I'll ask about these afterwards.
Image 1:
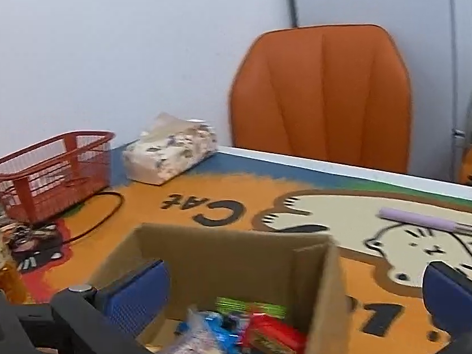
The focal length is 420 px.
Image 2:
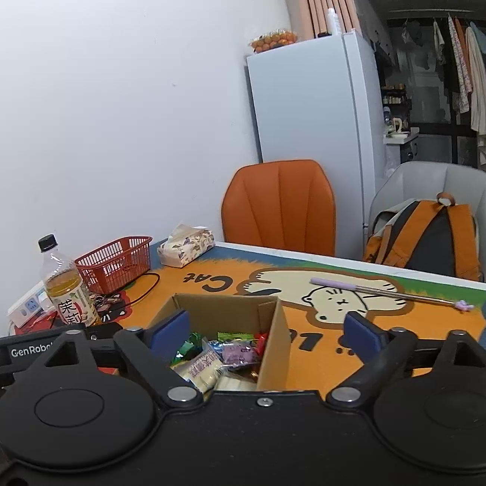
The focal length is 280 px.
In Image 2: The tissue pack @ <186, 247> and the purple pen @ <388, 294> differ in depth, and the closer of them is the purple pen.
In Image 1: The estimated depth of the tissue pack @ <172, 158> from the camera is 24.6 in.
